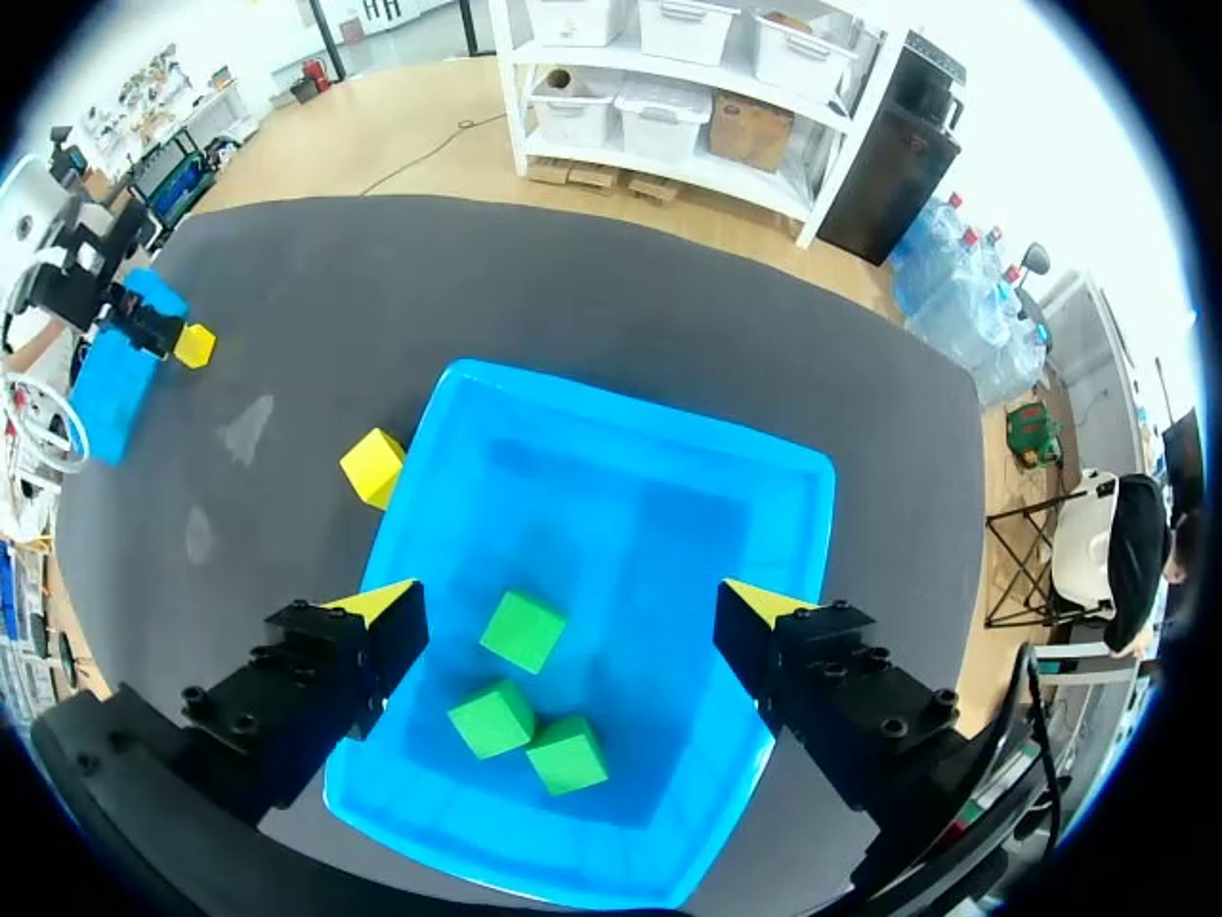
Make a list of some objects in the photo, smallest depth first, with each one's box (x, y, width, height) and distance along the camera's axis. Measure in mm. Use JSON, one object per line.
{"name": "green cube", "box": [527, 716, 82, 79], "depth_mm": 141}
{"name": "green cube", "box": [449, 680, 86, 78], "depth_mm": 147}
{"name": "green cube", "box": [479, 590, 86, 84], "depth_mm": 160}
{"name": "yellow cube", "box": [340, 428, 65, 82], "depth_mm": 193}
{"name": "blue plastic tray", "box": [325, 361, 509, 548], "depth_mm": 207}
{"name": "white plastic bin", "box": [615, 76, 97, 84], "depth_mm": 923}
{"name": "brown cardboard box", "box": [710, 90, 84, 82], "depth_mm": 947}
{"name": "white plastic bin", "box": [529, 71, 92, 76], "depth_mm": 1003}
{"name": "white metal shelf", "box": [525, 124, 286, 96], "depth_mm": 1060}

